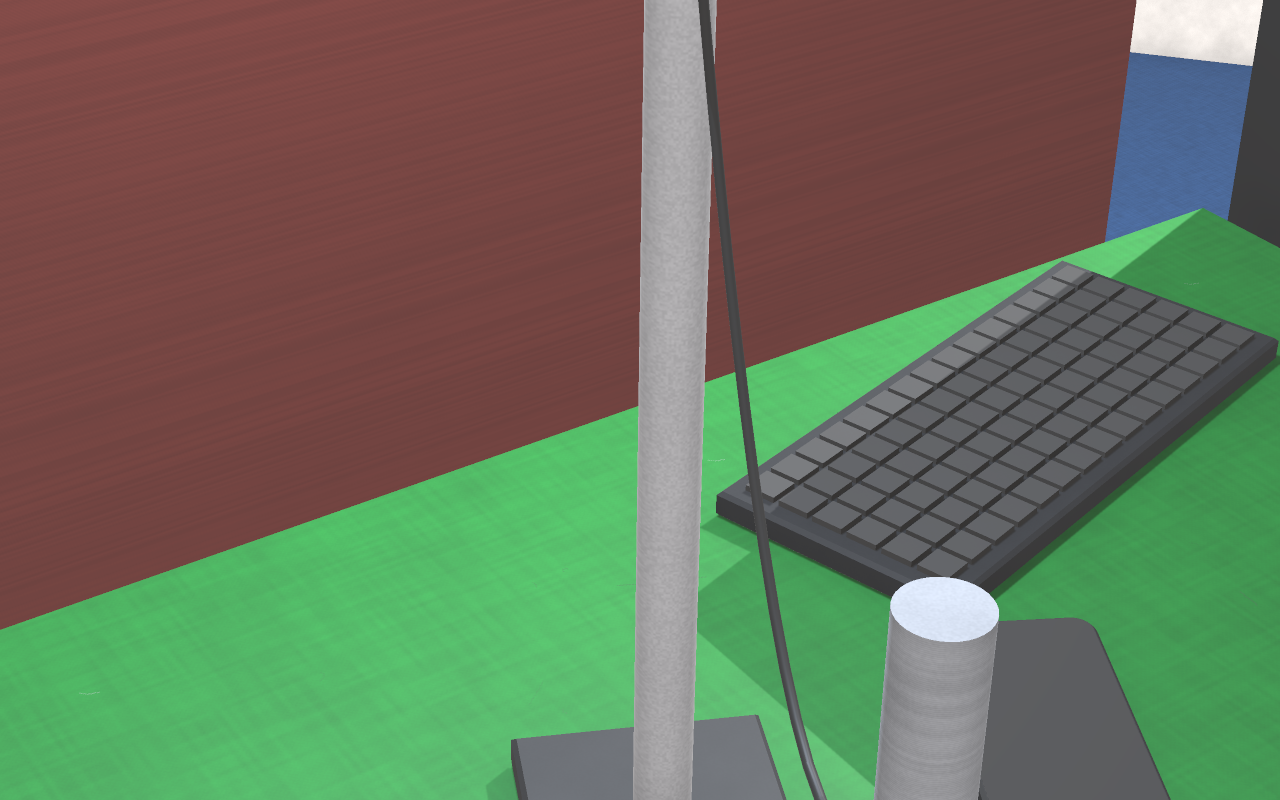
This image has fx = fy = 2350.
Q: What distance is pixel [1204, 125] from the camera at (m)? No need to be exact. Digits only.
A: 3.40
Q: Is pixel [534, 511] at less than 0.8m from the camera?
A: no
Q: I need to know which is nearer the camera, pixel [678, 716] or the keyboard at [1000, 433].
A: pixel [678, 716]
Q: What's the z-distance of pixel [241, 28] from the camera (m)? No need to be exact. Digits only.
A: 1.04
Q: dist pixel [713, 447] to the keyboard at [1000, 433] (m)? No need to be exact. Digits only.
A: 0.14
